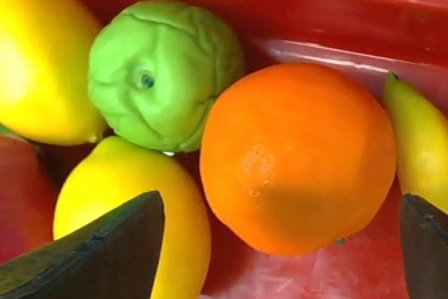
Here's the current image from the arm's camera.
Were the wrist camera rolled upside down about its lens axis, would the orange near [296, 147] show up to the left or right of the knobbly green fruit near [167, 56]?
left
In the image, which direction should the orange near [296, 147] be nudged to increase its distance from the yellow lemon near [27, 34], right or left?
right
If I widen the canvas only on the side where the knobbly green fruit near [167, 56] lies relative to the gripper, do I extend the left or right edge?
left
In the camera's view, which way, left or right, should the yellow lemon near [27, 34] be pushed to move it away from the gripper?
left
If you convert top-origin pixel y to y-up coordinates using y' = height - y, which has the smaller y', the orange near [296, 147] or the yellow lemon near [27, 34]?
the orange
